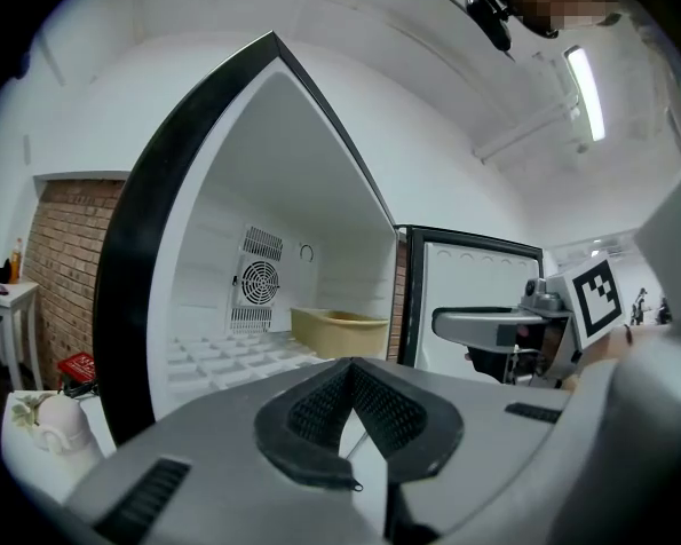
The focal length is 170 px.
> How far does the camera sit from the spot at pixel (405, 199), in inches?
I'd say 36.7 inches.
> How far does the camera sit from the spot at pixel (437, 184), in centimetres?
Depth: 106.6 centimetres.
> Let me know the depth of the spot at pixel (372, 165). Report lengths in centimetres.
Looks like 86.5 centimetres.
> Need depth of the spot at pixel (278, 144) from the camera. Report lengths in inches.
Its depth is about 6.1 inches.
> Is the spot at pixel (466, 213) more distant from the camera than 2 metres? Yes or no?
No
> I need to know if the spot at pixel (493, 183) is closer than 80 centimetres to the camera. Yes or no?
No
